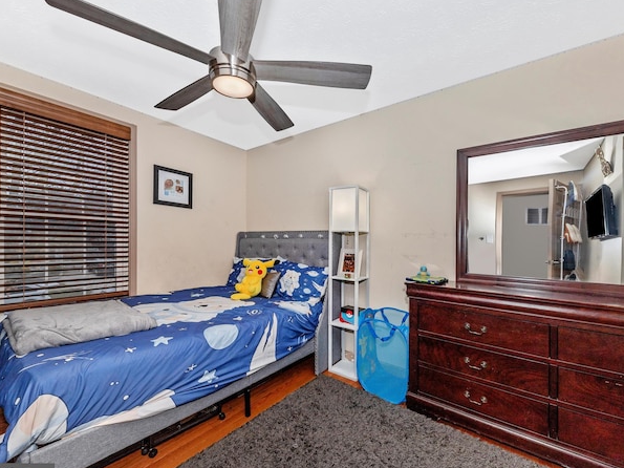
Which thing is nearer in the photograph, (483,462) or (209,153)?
(483,462)

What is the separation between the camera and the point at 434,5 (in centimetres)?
154

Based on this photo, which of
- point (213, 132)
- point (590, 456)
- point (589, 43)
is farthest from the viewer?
point (213, 132)

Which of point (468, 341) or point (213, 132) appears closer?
point (468, 341)

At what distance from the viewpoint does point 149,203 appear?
283 cm

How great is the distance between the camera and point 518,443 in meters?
1.60

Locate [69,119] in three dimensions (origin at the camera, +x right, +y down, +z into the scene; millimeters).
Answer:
(-1989, -940, 2330)

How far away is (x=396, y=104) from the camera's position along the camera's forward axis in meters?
2.60

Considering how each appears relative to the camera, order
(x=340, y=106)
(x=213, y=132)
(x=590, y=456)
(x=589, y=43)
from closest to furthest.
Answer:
(x=590, y=456) < (x=589, y=43) < (x=340, y=106) < (x=213, y=132)

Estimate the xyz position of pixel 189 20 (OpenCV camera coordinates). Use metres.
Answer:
(-0.70, -1.21, 1.63)

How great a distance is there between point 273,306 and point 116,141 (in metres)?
2.10

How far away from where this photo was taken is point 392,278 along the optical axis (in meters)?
2.59

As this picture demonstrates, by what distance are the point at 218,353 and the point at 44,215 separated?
70.5 inches

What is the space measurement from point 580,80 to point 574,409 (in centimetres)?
195

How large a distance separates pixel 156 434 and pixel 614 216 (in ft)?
9.76

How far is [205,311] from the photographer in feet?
7.16

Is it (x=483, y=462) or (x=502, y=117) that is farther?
(x=502, y=117)

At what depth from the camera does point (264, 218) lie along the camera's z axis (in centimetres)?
362

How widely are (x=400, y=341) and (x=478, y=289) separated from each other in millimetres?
709

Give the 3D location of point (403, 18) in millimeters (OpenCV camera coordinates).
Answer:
(510, -1207, 1628)

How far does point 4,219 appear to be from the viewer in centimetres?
203

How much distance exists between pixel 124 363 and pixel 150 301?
3.66 ft

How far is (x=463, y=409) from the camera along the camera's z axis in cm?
181
